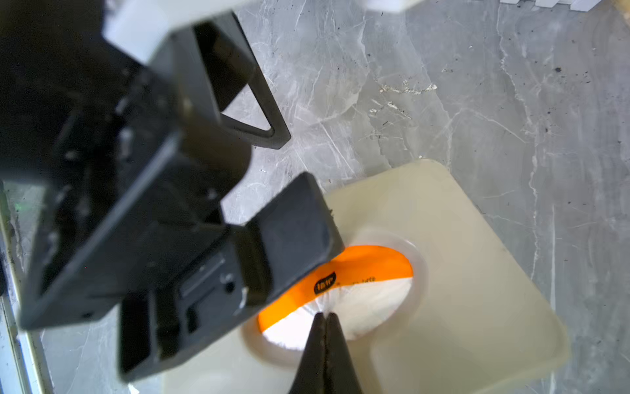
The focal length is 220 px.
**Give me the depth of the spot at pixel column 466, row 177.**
Looks like 23.0 cm.

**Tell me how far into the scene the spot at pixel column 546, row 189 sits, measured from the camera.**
It's about 22.6 cm away.

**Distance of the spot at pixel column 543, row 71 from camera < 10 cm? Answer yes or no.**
no

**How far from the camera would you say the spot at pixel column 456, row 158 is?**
Roughly 23.3 cm.

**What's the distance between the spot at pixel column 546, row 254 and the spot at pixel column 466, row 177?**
About 10.2 cm, straight-line.

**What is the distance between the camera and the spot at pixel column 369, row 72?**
It's roughly 24.9 cm from the lens.

